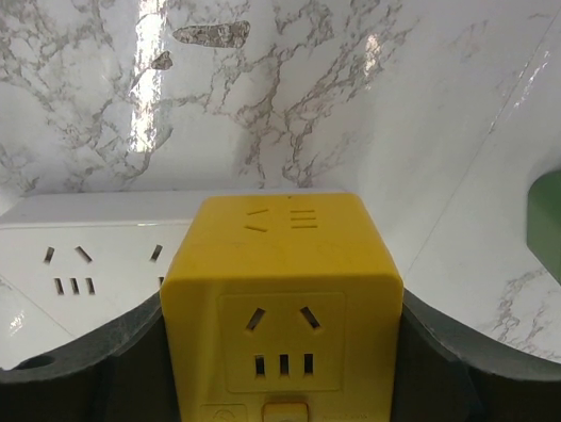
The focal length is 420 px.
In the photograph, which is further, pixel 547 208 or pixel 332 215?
pixel 547 208

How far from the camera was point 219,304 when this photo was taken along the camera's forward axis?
0.099 meters

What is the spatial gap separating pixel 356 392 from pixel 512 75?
127 mm

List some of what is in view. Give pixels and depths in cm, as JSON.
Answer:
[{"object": "yellow cube plug", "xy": [282, 329], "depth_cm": 10.3}]

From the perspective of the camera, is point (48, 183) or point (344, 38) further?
point (48, 183)

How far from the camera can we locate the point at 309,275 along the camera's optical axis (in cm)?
9.9

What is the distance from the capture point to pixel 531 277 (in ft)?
0.684

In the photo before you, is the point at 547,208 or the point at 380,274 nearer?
the point at 380,274

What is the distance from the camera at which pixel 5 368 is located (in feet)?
0.830

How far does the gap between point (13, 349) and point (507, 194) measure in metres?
0.279

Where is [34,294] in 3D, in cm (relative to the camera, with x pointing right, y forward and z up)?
(-9.8, 16.7, -3.3)

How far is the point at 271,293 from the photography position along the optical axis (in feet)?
0.323

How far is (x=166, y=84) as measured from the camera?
0.157 metres

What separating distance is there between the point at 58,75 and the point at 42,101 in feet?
0.045

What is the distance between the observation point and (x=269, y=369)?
10.8 centimetres

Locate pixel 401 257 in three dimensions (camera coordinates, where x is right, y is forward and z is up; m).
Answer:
(0.059, 0.202, -0.023)

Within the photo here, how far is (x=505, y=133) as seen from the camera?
0.544 feet

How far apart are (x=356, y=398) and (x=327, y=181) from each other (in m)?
0.093
